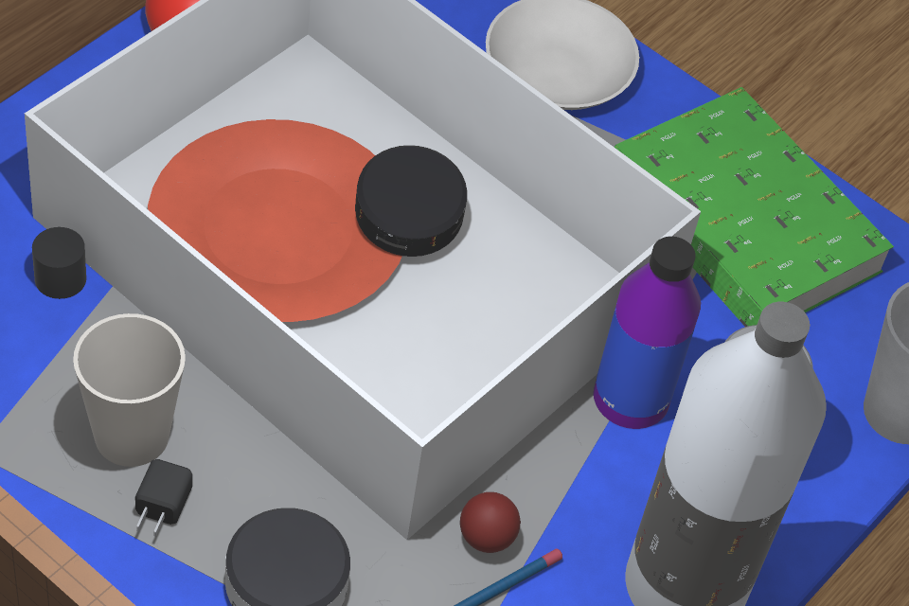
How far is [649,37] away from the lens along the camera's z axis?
3.129 m

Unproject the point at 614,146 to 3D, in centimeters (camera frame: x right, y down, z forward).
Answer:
(12.9, -12.6, 171.8)

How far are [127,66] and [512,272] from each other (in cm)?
33.5

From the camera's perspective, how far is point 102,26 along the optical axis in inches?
78.21

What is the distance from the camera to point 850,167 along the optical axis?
301.4cm

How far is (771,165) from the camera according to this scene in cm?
172.2

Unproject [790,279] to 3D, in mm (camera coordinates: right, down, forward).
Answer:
(259, -18, 1652)

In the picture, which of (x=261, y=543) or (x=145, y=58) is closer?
(x=261, y=543)

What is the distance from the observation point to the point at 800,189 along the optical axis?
1.709 meters

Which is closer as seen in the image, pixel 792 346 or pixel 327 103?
pixel 792 346

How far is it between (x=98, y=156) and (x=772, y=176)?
53.4 cm

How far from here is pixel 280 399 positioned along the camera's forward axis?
1.528 m

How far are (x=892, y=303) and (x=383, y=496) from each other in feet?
1.288

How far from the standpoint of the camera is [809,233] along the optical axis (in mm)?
1682

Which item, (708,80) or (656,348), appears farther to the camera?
(708,80)

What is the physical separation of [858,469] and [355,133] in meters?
0.484

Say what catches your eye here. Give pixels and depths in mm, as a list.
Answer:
- bottle (729, 467): 1323 mm
- plate (276, 214): 1672 mm

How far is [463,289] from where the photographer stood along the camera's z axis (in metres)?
1.651
